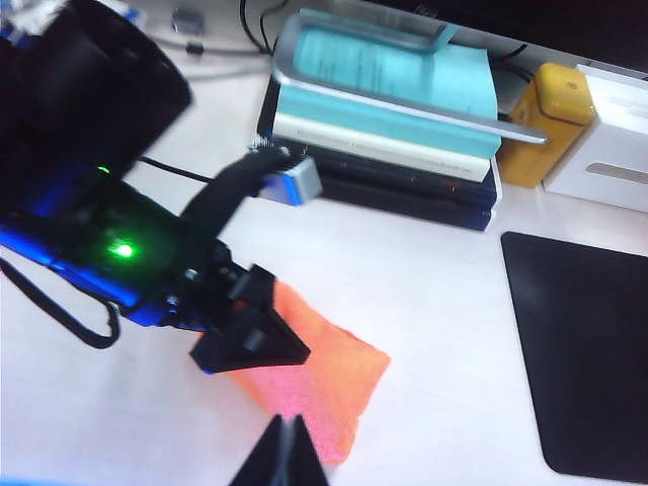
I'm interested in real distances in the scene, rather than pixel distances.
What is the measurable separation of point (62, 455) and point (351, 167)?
1.233 feet

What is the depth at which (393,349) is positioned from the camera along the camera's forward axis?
1.477ft

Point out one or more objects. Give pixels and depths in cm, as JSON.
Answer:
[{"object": "rag", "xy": [319, 380], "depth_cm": 39.3}]

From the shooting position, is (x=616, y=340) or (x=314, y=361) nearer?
(x=314, y=361)

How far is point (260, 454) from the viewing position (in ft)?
0.265

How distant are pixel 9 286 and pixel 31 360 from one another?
0.255 ft

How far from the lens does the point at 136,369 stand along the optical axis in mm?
392

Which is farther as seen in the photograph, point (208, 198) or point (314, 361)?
point (314, 361)

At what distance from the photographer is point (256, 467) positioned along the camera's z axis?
0.078m

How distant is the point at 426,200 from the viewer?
0.540 m

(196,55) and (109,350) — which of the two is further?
(196,55)

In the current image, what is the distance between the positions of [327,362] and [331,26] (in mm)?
412

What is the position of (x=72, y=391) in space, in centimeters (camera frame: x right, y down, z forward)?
(-20.7, 12.0, 37.2)

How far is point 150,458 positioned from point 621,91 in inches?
25.34

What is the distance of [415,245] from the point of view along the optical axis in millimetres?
532

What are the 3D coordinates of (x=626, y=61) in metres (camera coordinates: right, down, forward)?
(0.322, -0.196, 0.501)

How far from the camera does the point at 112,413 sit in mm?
369

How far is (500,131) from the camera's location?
1.705ft
